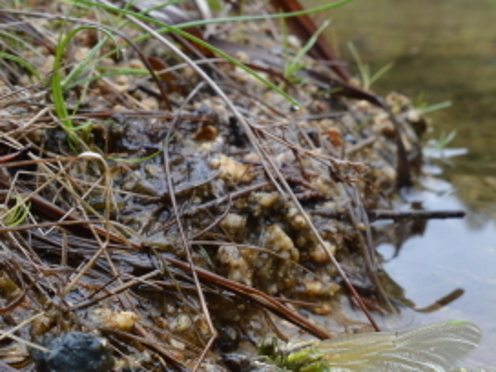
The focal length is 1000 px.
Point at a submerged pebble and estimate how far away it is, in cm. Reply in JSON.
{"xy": [73, 360], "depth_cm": 16.6}
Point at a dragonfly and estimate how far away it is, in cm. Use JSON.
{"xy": [387, 360], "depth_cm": 19.0}
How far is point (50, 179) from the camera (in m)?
0.192
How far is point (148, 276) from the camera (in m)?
0.190
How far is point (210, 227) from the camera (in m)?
0.210
